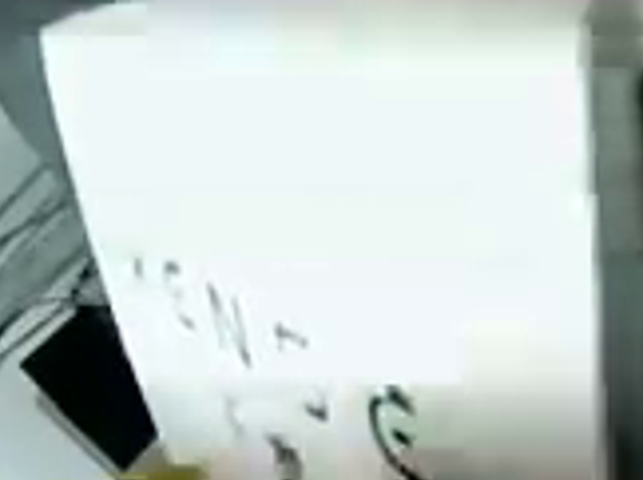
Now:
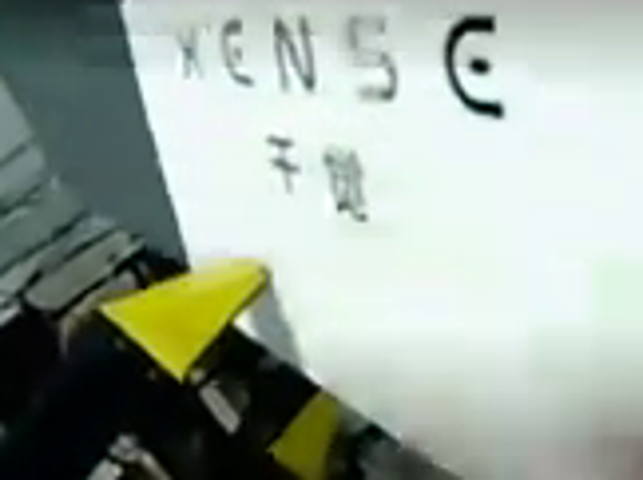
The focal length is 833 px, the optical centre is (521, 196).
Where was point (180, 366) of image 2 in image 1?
moved
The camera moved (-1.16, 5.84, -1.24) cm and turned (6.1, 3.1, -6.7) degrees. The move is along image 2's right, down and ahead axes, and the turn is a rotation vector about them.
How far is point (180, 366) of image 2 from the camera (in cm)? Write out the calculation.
Same point in image 1: it moved, so can't triangulate
Depth ≈ 17.6 cm
